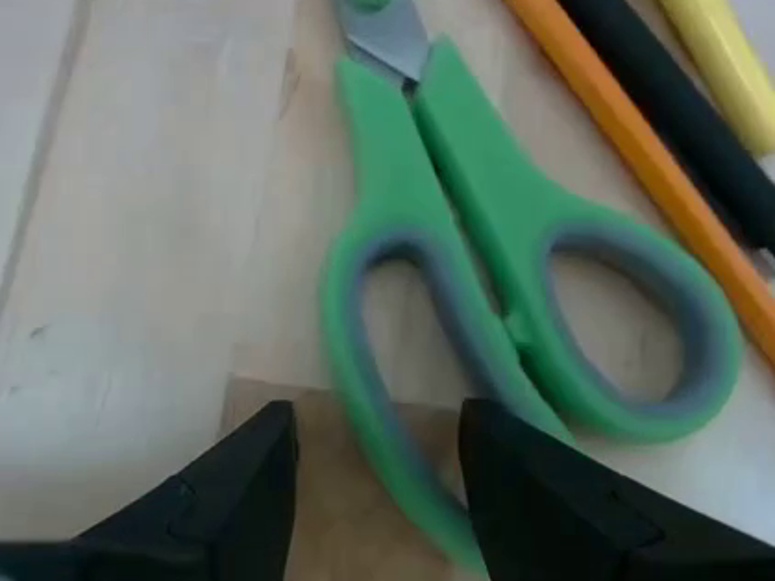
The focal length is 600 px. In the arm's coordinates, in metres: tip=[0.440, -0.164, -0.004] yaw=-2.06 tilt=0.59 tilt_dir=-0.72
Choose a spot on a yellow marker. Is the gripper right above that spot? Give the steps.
Yellow marker: at (733, 61)
Where the gripper would land: (383, 431)
Offset right in the image ≈ 0.071 m
Offset up in the image ≈ 0.074 m
Image right, in the arm's axes = (cos(yaw), sin(yaw)) = (cos(-2.06), sin(-2.06)) = (-0.470, -0.883)
Image up, in the arm's axes = (-sin(yaw), cos(yaw)) = (0.883, -0.470)
Move = offset right * image right + offset up * image up = 0.071 * (-0.470, -0.883) + 0.074 * (0.883, -0.470) = (0.032, -0.097) m
Target = tip + move = (0.440, -0.164) + (0.032, -0.097) = (0.472, -0.261) m
Length of the move = sqrt(0.032^2 + (-0.097)^2) = 0.102 m
Lined up (within 0.02 m)? 0.102 >= 0.02, so no
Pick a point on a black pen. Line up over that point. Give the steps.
Black pen: at (692, 126)
Where the gripper would land: (383, 431)
Offset right in the image ≈ 0.061 m
Offset up in the image ≈ 0.060 m
Image right, in the arm's axes = (cos(yaw), sin(yaw)) = (cos(-2.06), sin(-2.06)) = (-0.470, -0.883)
Image up, in the arm's axes = (-sin(yaw), cos(yaw)) = (0.883, -0.470)
Move = offset right * image right + offset up * image up = 0.061 * (-0.470, -0.883) + 0.060 * (0.883, -0.470) = (0.024, -0.082) m
Target = tip + move = (0.440, -0.164) + (0.024, -0.082) = (0.464, -0.246) m
Length of the move = sqrt(0.024^2 + (-0.082)^2) = 0.085 m
Already lined up (within 0.02 m)? 0.085 >= 0.02, so no
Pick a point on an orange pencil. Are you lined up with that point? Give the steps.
Orange pencil: at (676, 193)
Where the gripper would land: (383, 431)
Offset right in the image ≈ 0.057 m
Offset up in the image ≈ 0.045 m
Image right, in the arm's axes = (cos(yaw), sin(yaw)) = (cos(-2.06), sin(-2.06)) = (-0.470, -0.883)
Image up, in the arm's axes = (-sin(yaw), cos(yaw)) = (0.883, -0.470)
Move = offset right * image right + offset up * image up = 0.057 * (-0.470, -0.883) + 0.045 * (0.883, -0.470) = (0.013, -0.071) m
Target = tip + move = (0.440, -0.164) + (0.013, -0.071) = (0.453, -0.235) m
Length of the move = sqrt(0.013^2 + (-0.071)^2) = 0.072 m
Lined up (within 0.02 m)? 0.072 >= 0.02, so no
